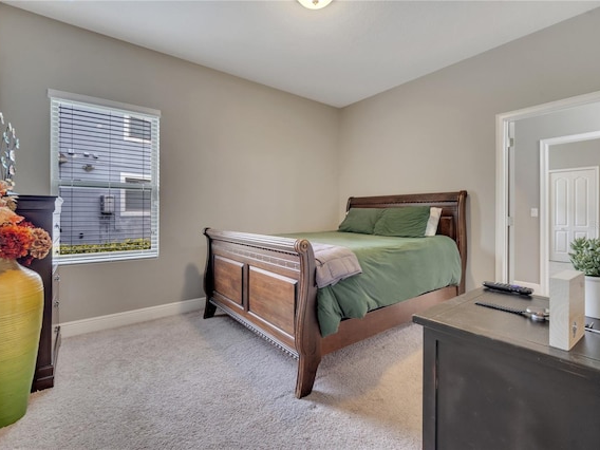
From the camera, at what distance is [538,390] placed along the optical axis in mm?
778

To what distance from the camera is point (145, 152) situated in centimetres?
281

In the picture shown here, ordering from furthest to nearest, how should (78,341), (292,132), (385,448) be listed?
(292,132), (78,341), (385,448)

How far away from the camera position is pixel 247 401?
5.32ft

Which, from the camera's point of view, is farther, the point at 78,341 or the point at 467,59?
the point at 467,59

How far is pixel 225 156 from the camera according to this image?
3.28 metres

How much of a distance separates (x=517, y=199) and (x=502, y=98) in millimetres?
1691

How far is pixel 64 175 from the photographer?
95.1 inches

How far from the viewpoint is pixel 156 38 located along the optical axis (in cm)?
261

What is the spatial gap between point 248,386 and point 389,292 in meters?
1.15

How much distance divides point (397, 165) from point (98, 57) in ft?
11.0

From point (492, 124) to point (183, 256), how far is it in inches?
134

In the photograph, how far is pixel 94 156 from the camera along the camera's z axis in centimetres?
255

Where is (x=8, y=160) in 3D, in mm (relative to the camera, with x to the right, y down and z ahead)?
(-1999, -446, 1927)

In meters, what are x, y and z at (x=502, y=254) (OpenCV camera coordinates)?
(1.97, 0.28, 2.92)

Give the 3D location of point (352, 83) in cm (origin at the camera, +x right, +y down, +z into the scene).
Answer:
(64, -175, 363)

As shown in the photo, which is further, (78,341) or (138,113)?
(138,113)

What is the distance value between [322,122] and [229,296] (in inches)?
115

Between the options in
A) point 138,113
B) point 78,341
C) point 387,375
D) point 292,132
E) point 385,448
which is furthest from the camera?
point 292,132

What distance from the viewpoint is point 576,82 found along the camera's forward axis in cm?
248

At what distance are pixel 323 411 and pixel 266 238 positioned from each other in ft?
3.47

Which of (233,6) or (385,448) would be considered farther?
(233,6)

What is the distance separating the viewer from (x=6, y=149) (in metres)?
2.10
